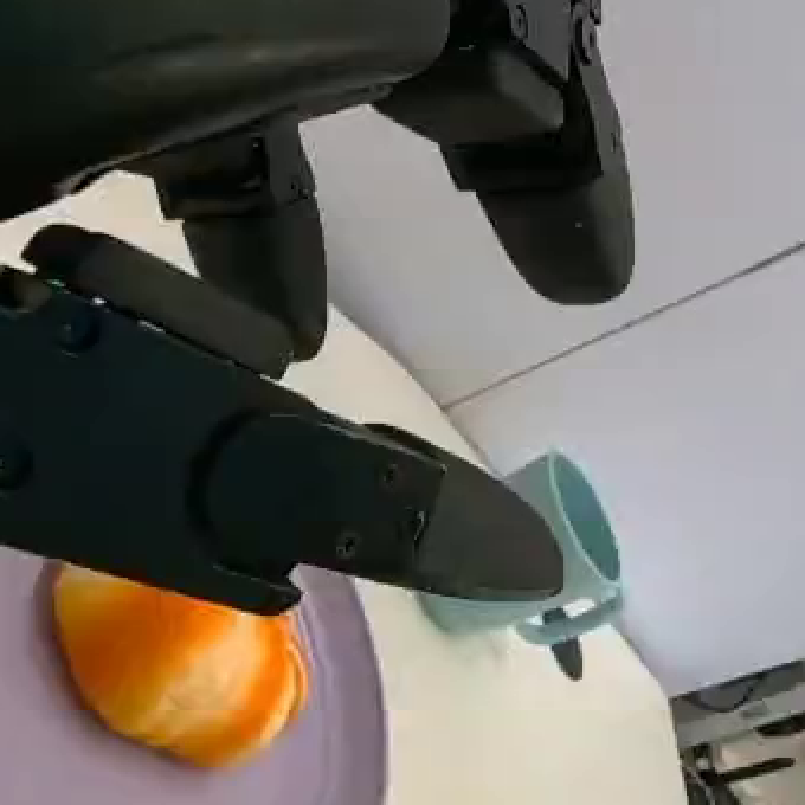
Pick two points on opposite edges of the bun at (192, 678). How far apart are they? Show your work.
True size ≈ 8.1 cm
Edges: (58, 650), (301, 701)
Size in the image = √((301 - 58)² + (701 - 650)²) = 248 px
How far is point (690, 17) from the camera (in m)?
0.493
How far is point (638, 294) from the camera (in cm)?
59.2
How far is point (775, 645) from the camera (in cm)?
78.4
